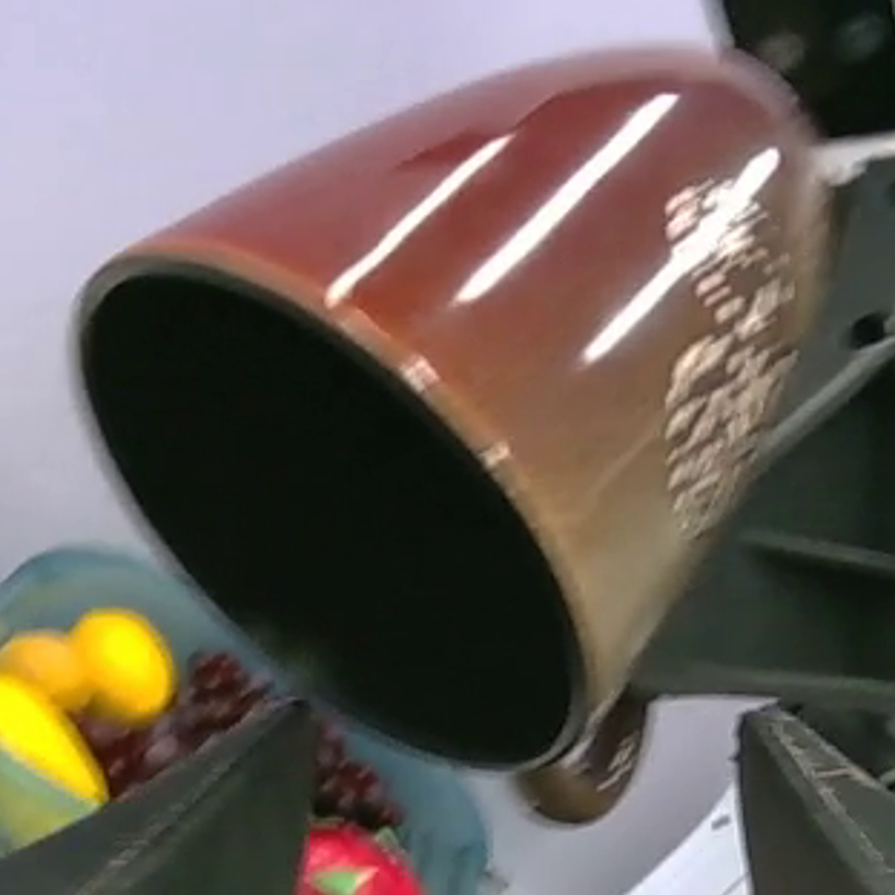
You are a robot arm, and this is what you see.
the brown mug at (431, 394) breadth: 6.5 centimeters
the brown mug at (431, 394) distance from viewpoint: 8.9 centimeters
